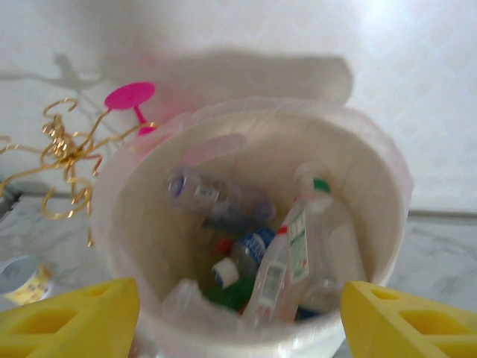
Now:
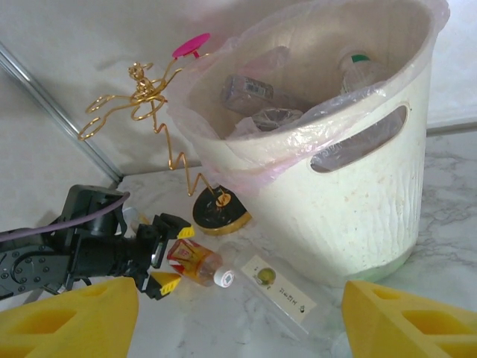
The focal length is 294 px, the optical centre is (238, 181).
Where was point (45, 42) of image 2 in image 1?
out of view
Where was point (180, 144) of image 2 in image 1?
hidden
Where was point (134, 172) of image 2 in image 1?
[36, 192]
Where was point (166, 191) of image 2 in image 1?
[76, 229]
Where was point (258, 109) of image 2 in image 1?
[204, 208]
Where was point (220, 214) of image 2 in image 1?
hidden
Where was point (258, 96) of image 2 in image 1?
[207, 196]
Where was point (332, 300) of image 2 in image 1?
out of view
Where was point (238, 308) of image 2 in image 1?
out of view
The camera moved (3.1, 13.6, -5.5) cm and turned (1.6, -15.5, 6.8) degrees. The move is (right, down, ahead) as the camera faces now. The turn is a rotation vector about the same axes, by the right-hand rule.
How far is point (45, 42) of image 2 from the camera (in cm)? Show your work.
Same point in image 1: out of view, so can't triangulate
Depth ≈ 66.7 cm
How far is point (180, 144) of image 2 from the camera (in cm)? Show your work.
Same point in image 1: hidden, so can't triangulate
Depth ≈ 79.3 cm
